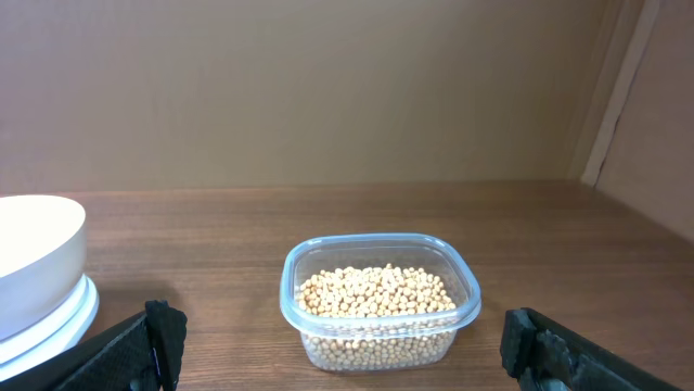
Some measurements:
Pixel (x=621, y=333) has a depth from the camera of 33.4 cm.
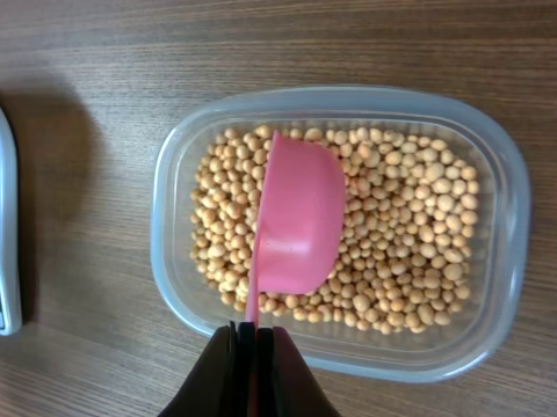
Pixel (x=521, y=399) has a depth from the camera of 21.0 cm.
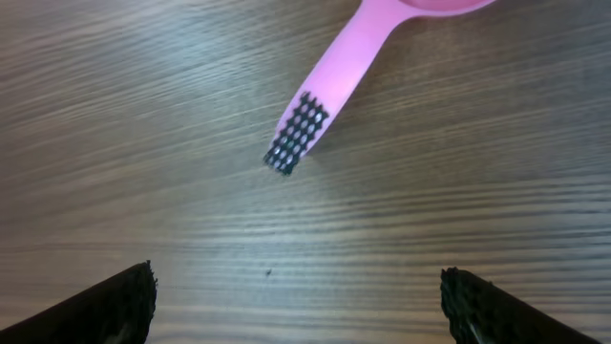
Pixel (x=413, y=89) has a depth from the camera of 16.8 cm.
